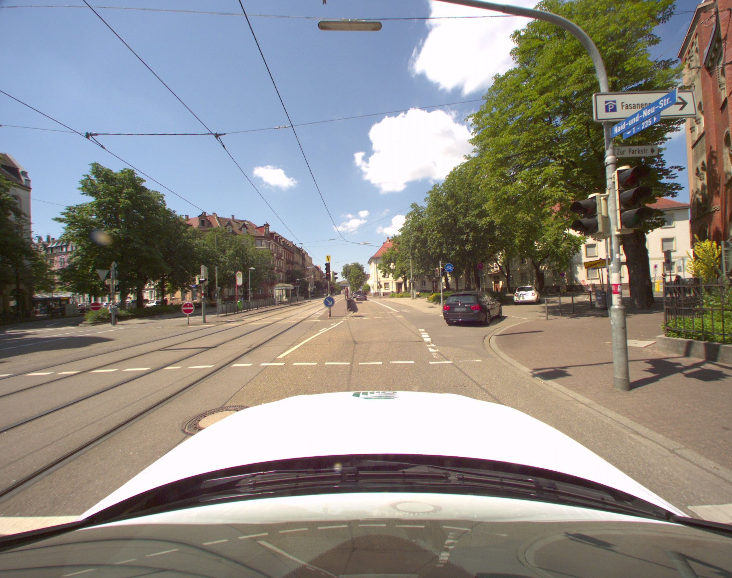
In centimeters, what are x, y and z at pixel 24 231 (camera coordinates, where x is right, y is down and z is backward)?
(-3719, -591, -2941)

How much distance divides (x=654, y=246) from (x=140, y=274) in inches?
2321

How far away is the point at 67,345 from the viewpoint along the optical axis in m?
10.2

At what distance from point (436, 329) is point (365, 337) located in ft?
9.86

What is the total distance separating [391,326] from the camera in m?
12.0

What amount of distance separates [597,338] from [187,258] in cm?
3525

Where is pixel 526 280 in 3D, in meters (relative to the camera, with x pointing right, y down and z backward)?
(27.13, -1.28, -47.73)

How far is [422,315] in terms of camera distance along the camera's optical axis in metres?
17.2

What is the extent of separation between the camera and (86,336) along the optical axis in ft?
42.8

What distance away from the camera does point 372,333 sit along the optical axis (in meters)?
10.1

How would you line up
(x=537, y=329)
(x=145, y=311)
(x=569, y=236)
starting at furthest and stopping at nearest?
(x=569, y=236)
(x=145, y=311)
(x=537, y=329)

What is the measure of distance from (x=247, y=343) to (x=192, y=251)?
89.5 ft

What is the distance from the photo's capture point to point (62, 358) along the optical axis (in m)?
7.70

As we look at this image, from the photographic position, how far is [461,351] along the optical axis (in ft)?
22.3

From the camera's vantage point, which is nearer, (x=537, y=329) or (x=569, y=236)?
(x=537, y=329)

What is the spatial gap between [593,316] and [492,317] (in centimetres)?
403

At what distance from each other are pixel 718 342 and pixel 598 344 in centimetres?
194

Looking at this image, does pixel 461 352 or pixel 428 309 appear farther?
pixel 428 309

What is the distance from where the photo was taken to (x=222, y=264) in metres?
40.0

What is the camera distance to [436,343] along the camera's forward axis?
7.87 metres

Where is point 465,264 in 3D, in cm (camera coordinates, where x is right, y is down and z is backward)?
(987, -240, -2859)

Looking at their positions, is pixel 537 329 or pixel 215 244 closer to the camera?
pixel 537 329

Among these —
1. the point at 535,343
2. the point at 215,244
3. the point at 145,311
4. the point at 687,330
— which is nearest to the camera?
the point at 687,330
